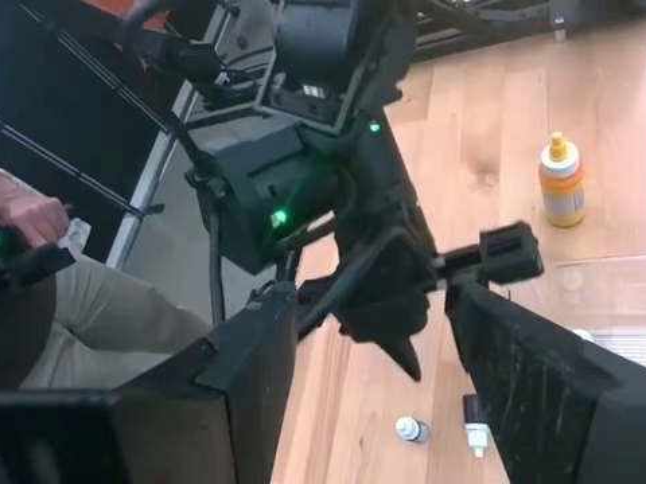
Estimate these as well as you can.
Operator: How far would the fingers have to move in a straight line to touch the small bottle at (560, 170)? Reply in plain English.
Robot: Distance from the claw tips to the small bottle at (560, 170) is estimated at 29.9 cm.
